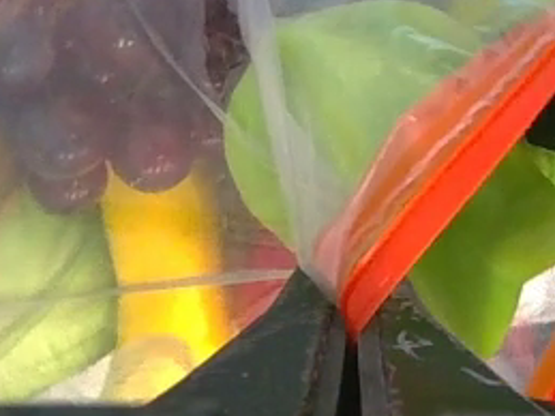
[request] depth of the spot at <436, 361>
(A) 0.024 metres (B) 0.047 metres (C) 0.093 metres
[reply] C
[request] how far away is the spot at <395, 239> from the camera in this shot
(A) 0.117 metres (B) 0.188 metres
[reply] A
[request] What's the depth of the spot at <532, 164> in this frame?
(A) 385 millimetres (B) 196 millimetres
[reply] B
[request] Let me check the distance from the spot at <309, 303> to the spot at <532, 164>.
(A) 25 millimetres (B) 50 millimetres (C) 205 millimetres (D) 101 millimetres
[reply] D
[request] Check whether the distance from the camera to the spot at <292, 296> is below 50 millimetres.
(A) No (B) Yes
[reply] A
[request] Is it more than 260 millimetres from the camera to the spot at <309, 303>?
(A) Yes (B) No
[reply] B
